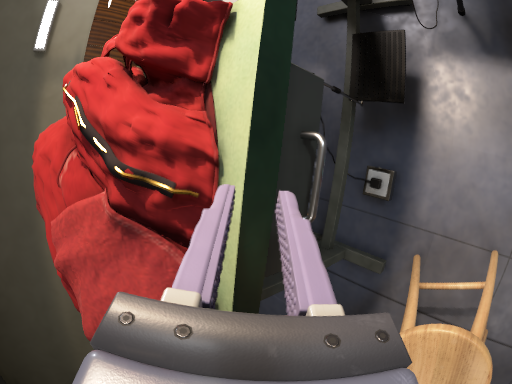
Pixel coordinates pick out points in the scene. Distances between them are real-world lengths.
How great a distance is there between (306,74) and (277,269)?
0.247 m

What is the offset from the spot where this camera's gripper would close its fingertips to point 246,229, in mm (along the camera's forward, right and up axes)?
(73, -9, -32)

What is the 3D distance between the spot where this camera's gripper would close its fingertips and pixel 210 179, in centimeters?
9.2

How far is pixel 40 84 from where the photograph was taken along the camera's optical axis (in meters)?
1.594

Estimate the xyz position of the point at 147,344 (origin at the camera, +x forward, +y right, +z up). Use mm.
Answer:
(45, -25, -35)

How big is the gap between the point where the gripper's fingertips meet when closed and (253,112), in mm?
89

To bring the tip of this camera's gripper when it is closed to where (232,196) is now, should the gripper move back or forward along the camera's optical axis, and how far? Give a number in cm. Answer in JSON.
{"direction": "back", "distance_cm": 2.0}

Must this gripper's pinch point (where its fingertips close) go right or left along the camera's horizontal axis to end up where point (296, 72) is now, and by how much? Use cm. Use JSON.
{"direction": "right", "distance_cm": 4.6}

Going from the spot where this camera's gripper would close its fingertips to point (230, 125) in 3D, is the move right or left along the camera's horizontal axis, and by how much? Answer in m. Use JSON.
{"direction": "left", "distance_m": 0.025}

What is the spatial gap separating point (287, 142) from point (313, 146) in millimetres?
51

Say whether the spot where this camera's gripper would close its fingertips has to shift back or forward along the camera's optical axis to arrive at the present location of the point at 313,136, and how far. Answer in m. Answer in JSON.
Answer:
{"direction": "forward", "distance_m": 0.096}

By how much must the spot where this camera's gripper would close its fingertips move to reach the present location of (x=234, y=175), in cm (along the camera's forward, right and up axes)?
(6.7, -2.1, 2.1)

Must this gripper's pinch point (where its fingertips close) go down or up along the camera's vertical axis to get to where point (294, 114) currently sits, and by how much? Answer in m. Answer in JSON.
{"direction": "up", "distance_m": 0.092}

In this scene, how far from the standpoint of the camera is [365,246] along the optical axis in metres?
0.889

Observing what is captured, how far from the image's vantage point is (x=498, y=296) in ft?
1.561

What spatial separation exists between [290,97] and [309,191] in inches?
4.91

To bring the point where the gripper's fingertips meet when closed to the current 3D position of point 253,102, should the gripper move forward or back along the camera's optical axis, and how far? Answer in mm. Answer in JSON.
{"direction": "forward", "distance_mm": 42}

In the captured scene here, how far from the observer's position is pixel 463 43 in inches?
20.23

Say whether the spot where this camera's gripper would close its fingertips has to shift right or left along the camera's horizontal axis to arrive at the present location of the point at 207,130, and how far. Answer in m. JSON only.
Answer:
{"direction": "left", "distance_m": 0.051}

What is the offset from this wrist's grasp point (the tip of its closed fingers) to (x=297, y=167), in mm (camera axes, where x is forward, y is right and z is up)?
(120, 50, 34)
